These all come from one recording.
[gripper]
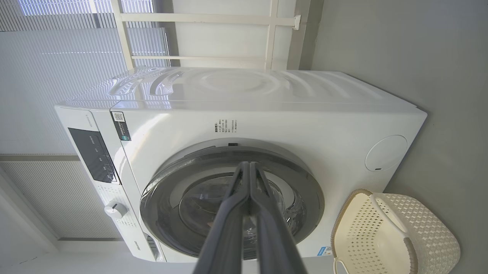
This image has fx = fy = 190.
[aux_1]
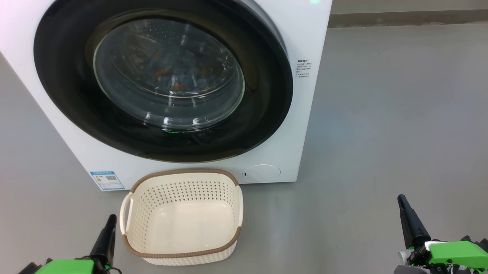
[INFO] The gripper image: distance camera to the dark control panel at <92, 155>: 0.407 meters.
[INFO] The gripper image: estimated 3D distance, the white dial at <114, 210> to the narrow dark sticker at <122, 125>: 0.253 meters.
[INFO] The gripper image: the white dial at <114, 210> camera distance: 0.474 meters.
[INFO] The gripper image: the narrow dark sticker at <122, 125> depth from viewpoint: 0.369 meters.
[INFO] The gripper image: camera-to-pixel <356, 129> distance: 0.393 meters.
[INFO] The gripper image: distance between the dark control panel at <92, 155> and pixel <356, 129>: 0.577 meters.
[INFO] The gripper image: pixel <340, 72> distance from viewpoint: 0.664 meters.
